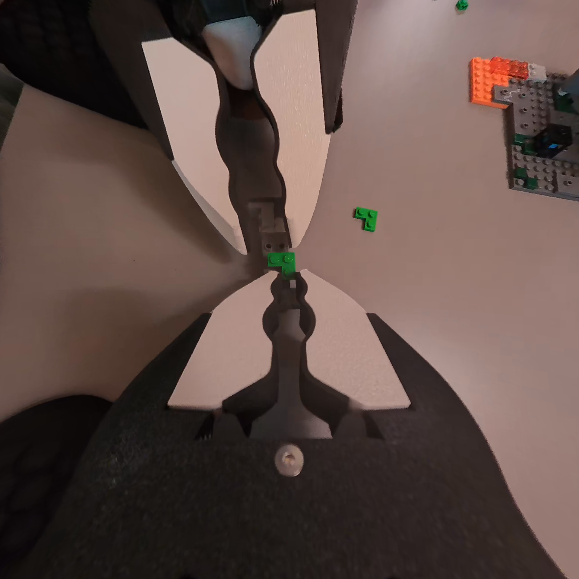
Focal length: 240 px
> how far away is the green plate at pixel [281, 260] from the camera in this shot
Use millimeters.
Its depth is about 140 millimetres.
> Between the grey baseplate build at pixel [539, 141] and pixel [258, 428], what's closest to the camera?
The nearer one is pixel [258, 428].
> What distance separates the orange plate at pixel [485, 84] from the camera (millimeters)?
214 millimetres, roughly.
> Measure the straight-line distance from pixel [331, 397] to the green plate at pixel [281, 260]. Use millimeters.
About 88 millimetres.
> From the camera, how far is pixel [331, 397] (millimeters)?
Somewhere near 67 millimetres.
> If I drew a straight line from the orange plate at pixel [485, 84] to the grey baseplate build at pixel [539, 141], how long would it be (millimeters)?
About 69 millimetres.
